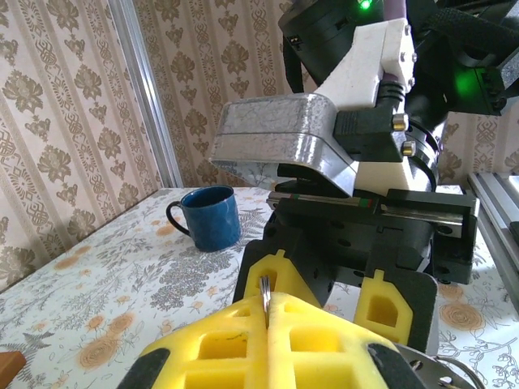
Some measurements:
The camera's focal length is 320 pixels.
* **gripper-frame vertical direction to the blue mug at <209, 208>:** down
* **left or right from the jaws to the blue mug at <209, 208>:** left
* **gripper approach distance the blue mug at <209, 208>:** 35.2 cm
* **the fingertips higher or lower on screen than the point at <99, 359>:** higher
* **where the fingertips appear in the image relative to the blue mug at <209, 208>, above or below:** below
